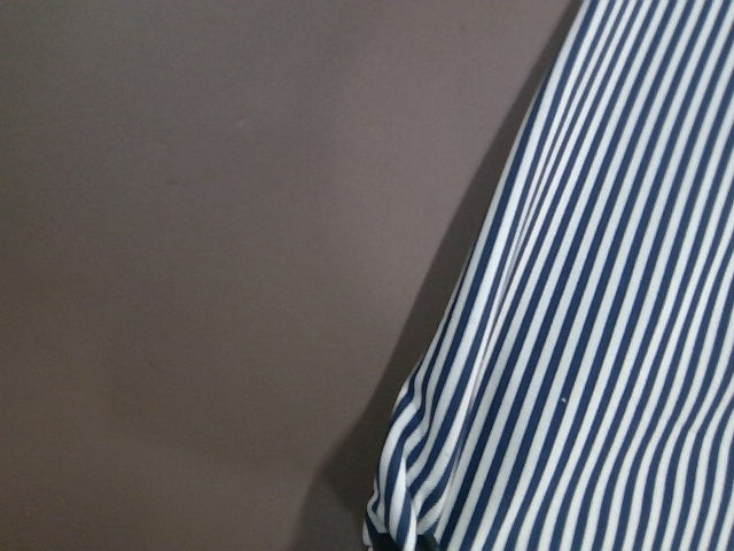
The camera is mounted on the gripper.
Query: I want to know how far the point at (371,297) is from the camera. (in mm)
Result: about 195mm
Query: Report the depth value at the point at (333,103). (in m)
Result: about 0.204m
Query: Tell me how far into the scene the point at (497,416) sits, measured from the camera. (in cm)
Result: about 18.7cm
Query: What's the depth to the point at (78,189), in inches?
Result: about 7.9in
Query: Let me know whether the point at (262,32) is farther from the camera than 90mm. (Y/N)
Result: Y
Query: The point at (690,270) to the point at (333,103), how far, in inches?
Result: about 5.9in
